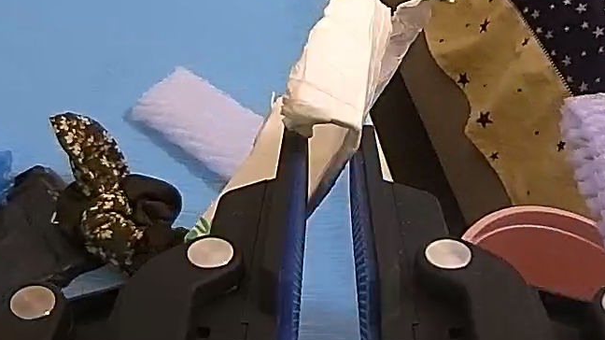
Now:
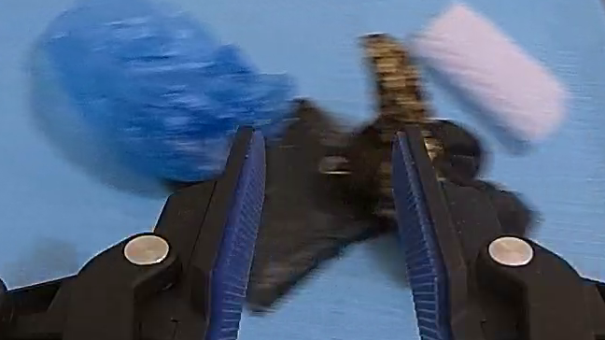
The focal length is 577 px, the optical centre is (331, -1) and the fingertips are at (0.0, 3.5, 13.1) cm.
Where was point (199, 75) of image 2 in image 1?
out of view
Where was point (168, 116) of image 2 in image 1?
out of view
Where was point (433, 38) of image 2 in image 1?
[151, 104]
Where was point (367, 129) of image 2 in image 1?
[69, 187]
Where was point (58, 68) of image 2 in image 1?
out of view
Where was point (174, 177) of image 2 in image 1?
out of view
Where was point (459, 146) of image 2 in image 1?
[149, 194]
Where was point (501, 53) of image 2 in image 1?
[218, 109]
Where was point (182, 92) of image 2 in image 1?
out of view
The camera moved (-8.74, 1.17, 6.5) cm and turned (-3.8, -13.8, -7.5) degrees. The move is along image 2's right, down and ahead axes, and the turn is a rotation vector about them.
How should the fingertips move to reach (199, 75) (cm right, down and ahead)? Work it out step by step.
Match in image 1: out of view, so can't triangulate
Depth by eye ~ 21.0 cm
Right of the camera = (x - centre x) * depth / focal length = (199 - 331) * 21.0 / 577 = -4.8 cm
Down from the camera = (y - centre y) * depth / focal length = (75 - (-1)) * 21.0 / 577 = 2.8 cm
Offset = (right, down, depth) - fingertips = (-4.8, 2.8, 21.0) - (0.0, 3.5, 13.1) = (-4.8, -0.7, 7.9) cm
Would closing now pinch that exact spot? no
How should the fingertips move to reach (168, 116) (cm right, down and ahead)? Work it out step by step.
Match in image 1: out of view, so can't triangulate
Depth by eye ~ 19.0 cm
Right of the camera ~ -5.6 cm
Down from the camera ~ 4.0 cm
Offset = (right, down, depth) - fingertips = (-5.6, 4.0, 19.0) - (0.0, 3.5, 13.1) = (-5.6, 0.5, 5.9) cm
Would closing now pinch that exact spot? no
